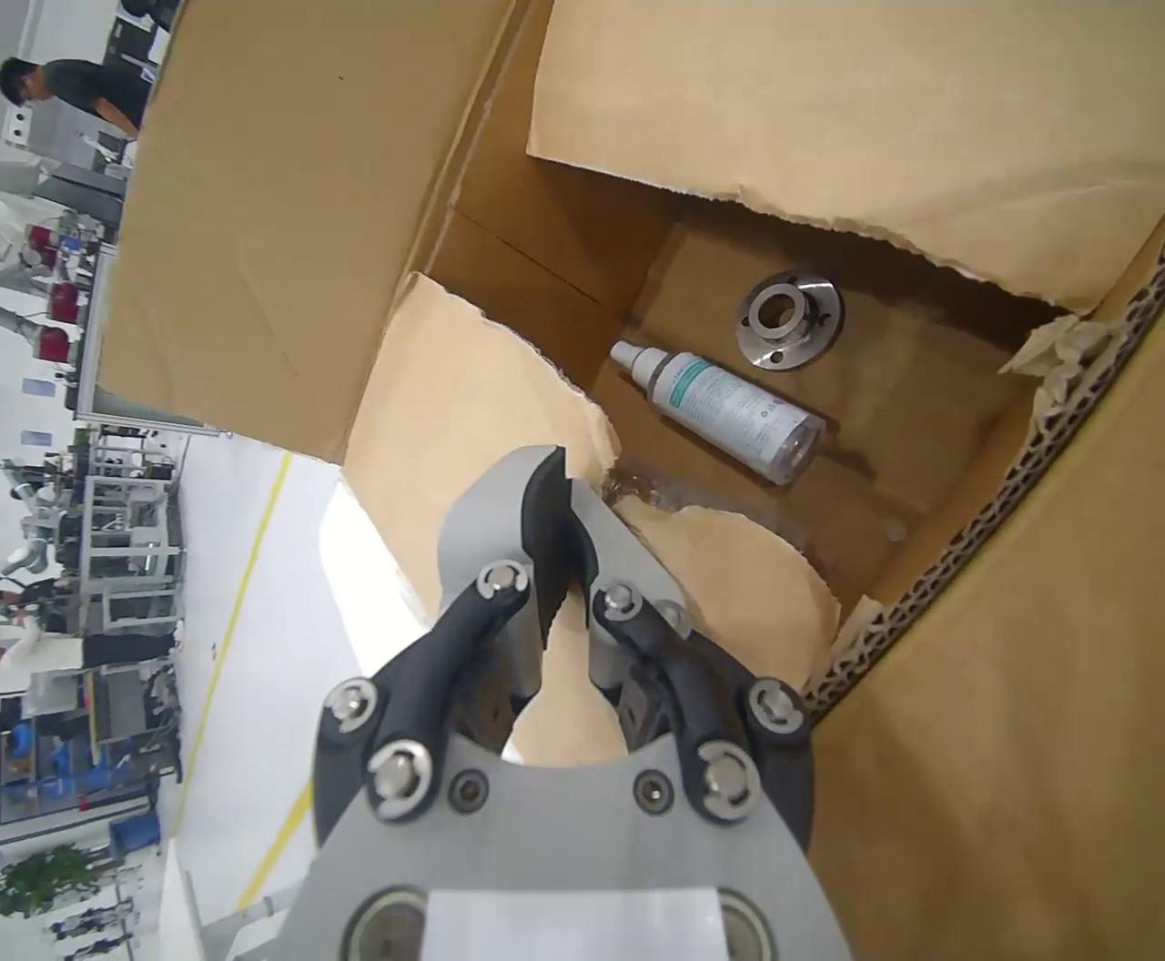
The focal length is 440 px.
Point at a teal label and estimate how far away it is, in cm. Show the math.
Location: (697, 369)
Edges: (670, 404), (703, 360)
Span in the image = √((703 - 670)² + (404 - 360)²) = 55 px
Real span ≈ 3.1 cm
Distance from the camera = focal length × real span / span in the image = 440 × 3.1 / 55 = 24.8 cm
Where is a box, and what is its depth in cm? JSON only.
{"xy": [285, 318], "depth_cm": 21.2}
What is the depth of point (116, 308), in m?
0.190
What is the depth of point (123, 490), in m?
3.945
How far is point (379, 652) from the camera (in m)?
0.515
